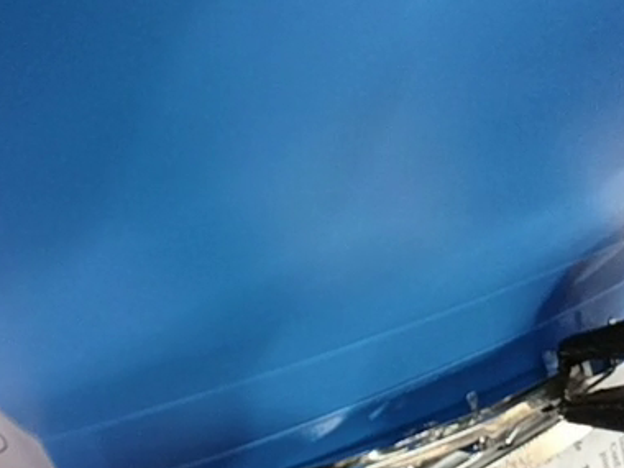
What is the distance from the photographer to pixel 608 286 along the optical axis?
122 mm

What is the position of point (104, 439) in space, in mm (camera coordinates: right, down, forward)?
(-35, 34, 85)

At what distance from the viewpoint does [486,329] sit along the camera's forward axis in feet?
0.36

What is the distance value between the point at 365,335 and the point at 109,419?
1.80 inches

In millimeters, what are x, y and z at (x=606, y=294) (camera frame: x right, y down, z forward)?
(72, 15, 124)

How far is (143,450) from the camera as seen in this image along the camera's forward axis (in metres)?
0.09

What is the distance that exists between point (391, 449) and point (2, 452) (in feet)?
0.23

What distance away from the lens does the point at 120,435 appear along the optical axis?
0.283ft

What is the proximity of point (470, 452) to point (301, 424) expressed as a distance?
38mm

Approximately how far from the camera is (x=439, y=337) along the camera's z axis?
0.341 feet

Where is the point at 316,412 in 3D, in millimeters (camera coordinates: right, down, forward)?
(1, 33, 100)

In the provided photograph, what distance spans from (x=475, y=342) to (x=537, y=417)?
0.086 ft

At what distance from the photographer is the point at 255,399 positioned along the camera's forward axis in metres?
0.09

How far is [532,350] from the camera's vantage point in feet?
0.39

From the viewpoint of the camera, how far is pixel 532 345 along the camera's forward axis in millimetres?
118

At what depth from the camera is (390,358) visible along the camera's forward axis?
0.332 feet
